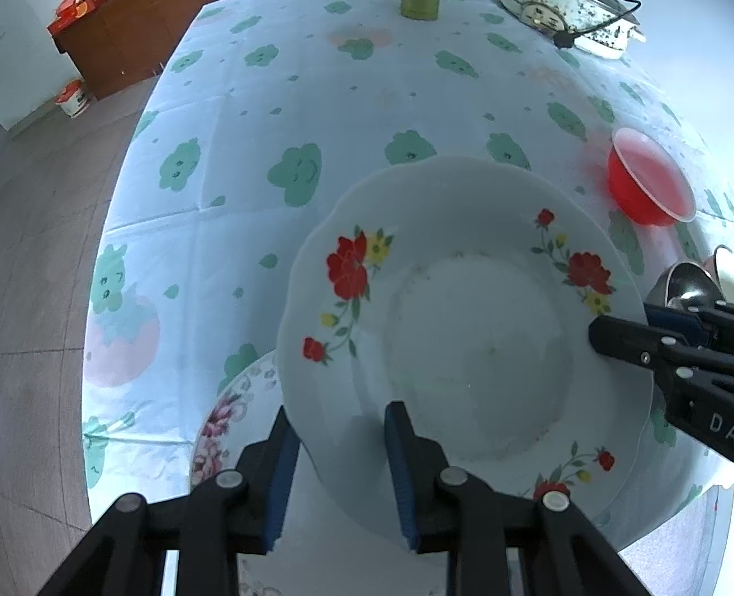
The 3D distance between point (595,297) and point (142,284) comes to 12.0 in.
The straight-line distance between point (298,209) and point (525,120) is 10.2 in.
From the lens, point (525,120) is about 11.8 in away.
